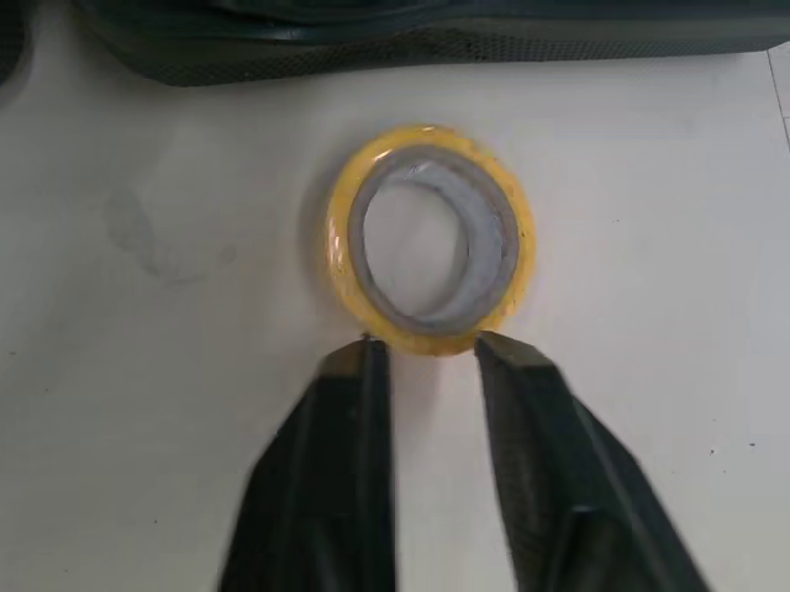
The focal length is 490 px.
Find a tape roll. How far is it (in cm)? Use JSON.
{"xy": [432, 157], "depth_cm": 11.3}
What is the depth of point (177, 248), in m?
0.104
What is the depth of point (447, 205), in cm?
12.3
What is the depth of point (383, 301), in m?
0.109
